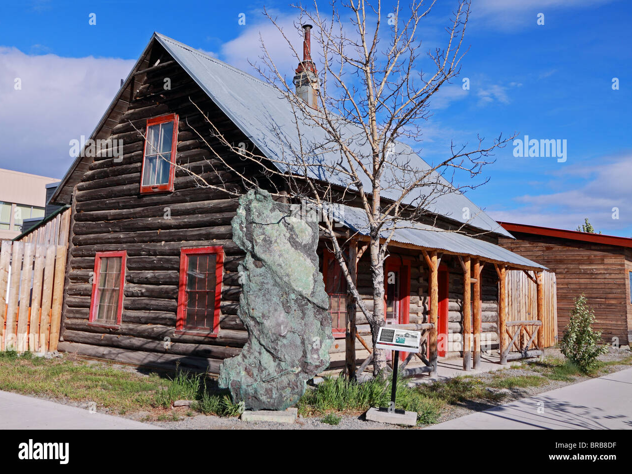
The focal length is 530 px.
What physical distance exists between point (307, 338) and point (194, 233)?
15.2ft

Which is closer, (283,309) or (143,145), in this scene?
(283,309)

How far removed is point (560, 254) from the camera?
63.1 feet

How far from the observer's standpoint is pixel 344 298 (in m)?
11.5

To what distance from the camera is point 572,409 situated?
822cm

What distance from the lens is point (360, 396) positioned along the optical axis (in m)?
7.73

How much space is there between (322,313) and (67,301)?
8.43 m

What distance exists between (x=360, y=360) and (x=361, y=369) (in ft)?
10.1

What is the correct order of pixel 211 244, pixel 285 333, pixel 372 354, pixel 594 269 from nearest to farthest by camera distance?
1. pixel 285 333
2. pixel 372 354
3. pixel 211 244
4. pixel 594 269

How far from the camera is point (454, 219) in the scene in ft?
50.6

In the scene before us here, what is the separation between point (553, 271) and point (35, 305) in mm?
16593

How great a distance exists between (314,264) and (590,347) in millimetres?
8206

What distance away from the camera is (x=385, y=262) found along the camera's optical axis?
12340 millimetres

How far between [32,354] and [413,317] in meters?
9.12

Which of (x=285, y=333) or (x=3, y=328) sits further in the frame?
(x=3, y=328)

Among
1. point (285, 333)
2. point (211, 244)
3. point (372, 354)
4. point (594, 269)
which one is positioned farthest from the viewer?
point (594, 269)

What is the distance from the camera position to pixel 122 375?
10165 millimetres

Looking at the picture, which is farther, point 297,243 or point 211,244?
point 211,244

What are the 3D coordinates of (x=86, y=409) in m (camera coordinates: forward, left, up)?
(7.39, 3.17, -2.38)

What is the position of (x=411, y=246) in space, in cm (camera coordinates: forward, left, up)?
(1022, -183, -18)

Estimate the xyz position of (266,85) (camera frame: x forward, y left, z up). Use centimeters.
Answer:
(1505, 139, 427)

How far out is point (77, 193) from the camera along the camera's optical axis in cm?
1347

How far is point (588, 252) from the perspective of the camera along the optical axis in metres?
18.7
